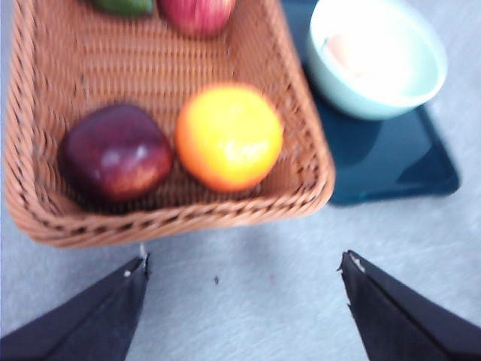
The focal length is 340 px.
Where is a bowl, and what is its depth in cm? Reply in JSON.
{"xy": [398, 47], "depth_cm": 37.5}
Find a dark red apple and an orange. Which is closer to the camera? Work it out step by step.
Dark red apple: pixel (116, 156), depth ≈ 19.6 cm
Orange: pixel (229, 127), depth ≈ 22.2 cm
Depths: 19.6 < 22.2
Answer: dark red apple
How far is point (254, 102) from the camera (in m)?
0.235
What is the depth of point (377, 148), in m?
0.348
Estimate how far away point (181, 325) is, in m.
0.230
